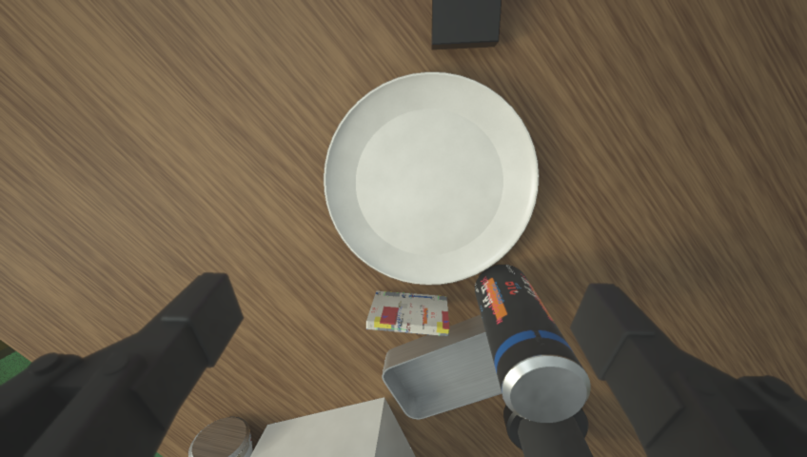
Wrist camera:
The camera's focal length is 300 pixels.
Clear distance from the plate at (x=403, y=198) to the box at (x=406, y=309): 2.1cm
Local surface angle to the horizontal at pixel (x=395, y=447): 90°
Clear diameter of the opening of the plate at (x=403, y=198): 18.7cm
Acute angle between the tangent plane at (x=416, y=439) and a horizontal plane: 0°
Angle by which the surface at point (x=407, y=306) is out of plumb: 0°
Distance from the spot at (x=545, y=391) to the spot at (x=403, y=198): 18.5cm
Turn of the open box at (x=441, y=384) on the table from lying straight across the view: 28°
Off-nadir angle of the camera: 20°
